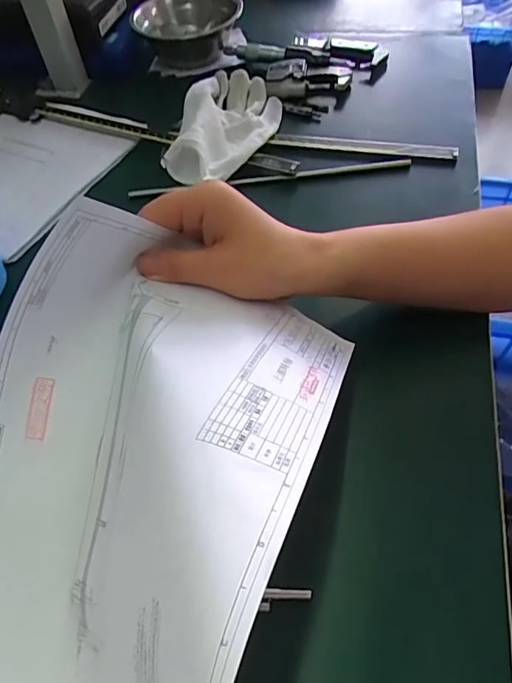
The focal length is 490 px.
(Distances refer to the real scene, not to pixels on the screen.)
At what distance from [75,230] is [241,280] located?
9.2cm

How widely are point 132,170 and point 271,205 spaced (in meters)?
0.139

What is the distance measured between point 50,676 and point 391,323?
0.291m

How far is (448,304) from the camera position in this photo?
1.108 ft

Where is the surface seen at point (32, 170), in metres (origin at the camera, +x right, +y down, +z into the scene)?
(-0.221, -0.170, 0.490)

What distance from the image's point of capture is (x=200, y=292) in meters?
0.287

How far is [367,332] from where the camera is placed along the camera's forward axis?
14.36 inches

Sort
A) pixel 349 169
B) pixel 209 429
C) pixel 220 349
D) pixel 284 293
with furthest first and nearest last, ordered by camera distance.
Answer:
pixel 349 169
pixel 284 293
pixel 220 349
pixel 209 429

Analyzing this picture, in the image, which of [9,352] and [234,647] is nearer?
[234,647]

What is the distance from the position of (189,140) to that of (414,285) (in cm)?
23.5

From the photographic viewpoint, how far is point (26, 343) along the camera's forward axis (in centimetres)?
27.5

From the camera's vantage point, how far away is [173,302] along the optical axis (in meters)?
0.282

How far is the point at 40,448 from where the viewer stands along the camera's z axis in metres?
0.273

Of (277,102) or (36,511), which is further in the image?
(277,102)

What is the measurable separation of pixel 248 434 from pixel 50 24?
0.490 m

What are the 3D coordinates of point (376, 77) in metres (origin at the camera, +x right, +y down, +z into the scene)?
(0.130, -0.285, 0.533)

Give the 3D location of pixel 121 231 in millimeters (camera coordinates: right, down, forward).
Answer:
(-74, -60, 270)

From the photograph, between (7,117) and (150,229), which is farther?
(7,117)

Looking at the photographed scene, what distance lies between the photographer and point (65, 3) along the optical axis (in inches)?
19.44

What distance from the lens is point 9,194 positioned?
47.1 cm

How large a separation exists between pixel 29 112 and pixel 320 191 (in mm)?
323

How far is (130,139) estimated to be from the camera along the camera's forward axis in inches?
19.42

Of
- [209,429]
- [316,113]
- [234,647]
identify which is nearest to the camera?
[234,647]
